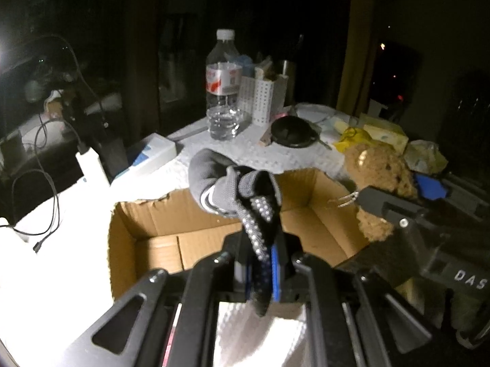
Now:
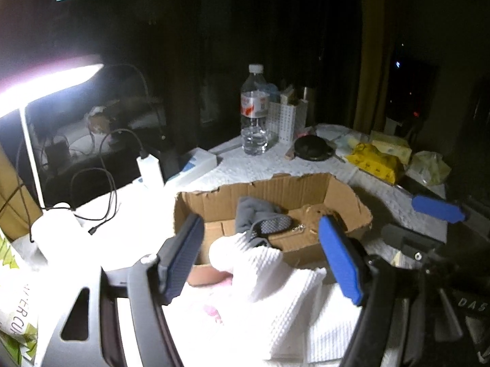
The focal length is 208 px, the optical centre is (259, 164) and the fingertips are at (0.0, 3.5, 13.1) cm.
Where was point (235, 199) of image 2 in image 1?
[193, 207]
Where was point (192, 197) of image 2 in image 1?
[135, 207]
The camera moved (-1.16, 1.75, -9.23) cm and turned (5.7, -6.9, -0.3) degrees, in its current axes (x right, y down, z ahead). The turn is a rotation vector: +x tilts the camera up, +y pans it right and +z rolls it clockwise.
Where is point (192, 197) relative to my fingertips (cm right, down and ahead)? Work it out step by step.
In image 1: (135, 207)
Lens distortion: too large to triangulate
Depth by eye ≈ 29.6 cm
Right of the camera ≈ -10.0 cm
Down from the camera ≈ 4.8 cm
From the fingertips = (right, down, depth) - fingertips = (-10.0, 4.8, 29.6) - (0.0, 3.5, 13.1) = (-10.0, 1.3, 16.5) cm
Would the fingertips close on that exact spot? no
